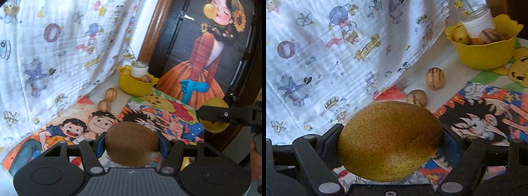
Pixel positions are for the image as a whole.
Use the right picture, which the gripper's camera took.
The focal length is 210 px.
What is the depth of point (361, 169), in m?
0.10
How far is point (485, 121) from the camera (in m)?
0.38
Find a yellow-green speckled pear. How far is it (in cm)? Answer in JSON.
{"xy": [389, 140], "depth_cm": 9.9}
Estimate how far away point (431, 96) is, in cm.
51.6
